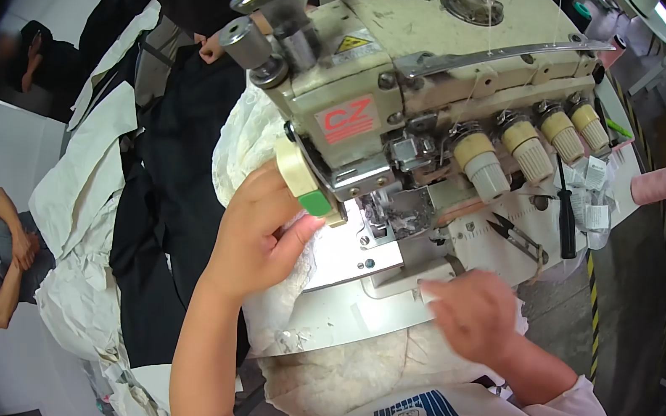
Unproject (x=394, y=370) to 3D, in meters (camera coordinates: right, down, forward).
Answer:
(0.089, 0.240, 0.319)

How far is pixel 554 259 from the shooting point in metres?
0.238

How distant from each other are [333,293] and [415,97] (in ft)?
0.851

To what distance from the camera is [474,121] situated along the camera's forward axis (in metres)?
0.118

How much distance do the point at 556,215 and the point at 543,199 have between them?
29 millimetres

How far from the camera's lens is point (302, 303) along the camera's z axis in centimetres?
31.5

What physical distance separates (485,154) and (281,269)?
0.528ft

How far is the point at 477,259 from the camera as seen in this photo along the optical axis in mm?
268

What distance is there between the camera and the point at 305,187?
126 mm

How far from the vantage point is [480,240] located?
270 mm

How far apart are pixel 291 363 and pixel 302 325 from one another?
5.81 inches

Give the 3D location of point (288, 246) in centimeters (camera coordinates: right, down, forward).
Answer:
(-3.5, 3.0, 19.8)

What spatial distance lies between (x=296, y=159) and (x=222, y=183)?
0.163m

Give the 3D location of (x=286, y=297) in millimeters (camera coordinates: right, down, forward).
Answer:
(-43, 83, 227)

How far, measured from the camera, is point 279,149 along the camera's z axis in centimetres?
12.3

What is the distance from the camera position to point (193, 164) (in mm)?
345

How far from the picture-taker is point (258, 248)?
0.181 metres
